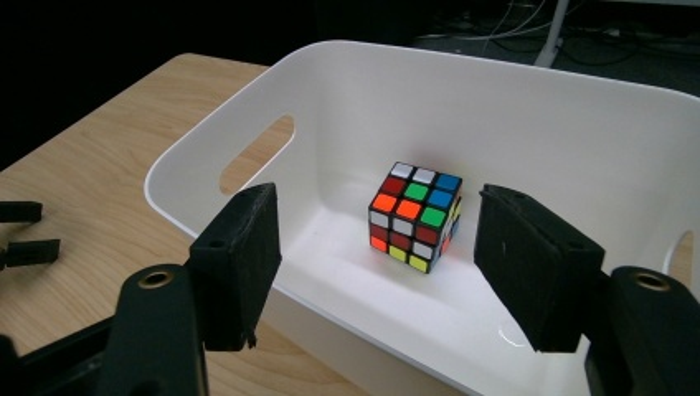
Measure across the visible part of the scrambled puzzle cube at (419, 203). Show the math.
Actual size ≈ 7.7 cm
Edge pixels: (393, 257), (436, 171)
Size in pixels = √((436 − 393)² + (257 − 171)²) = 96 px
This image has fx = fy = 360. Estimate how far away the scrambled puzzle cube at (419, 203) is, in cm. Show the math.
Distance from the camera = focal length × actual size ÷ size in pixels = 360 × 7.7 ÷ 96 = 28.9 cm
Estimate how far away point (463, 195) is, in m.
0.30
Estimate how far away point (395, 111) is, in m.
0.28
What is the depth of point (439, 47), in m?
1.78
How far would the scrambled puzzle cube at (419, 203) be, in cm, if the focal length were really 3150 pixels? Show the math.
Distance from the camera = focal length × actual size ÷ size in pixels = 3150 × 7.7 ÷ 96 = 252.7 cm
